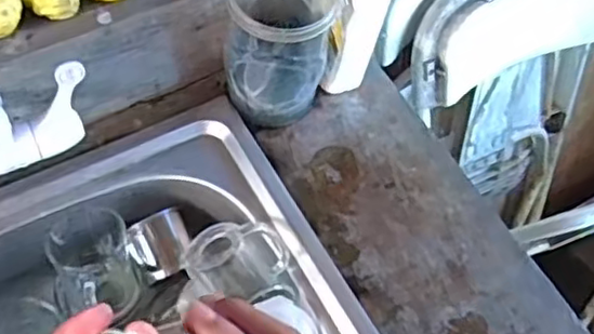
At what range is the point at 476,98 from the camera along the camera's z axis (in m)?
0.993

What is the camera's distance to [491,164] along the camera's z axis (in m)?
1.118

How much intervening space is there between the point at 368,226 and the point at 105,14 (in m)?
0.312

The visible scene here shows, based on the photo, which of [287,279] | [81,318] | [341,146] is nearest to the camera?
[81,318]

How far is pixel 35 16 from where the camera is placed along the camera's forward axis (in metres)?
0.601

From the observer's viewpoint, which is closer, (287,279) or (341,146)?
(287,279)

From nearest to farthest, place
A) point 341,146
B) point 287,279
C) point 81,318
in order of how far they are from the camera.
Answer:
point 81,318 → point 287,279 → point 341,146

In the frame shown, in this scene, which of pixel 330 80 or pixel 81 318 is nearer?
pixel 81 318

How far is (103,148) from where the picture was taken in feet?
2.242

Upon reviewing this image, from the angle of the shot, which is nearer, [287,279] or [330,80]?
[287,279]

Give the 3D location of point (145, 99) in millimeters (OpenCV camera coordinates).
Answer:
(-157, -70, 713)

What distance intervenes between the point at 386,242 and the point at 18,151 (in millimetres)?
335

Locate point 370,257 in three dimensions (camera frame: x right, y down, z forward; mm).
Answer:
(66, 81, 651)

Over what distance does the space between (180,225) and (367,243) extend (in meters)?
0.186

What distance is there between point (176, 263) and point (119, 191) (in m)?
0.089

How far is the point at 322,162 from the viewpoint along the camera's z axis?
70.1 centimetres

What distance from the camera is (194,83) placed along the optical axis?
731mm

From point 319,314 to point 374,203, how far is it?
121 millimetres

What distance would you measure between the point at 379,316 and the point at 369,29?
264 mm

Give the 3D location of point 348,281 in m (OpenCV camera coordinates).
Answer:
(0.045, 0.100, 0.637)

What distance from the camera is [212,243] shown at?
670 mm

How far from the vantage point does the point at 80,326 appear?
348mm

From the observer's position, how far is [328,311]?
0.623 meters
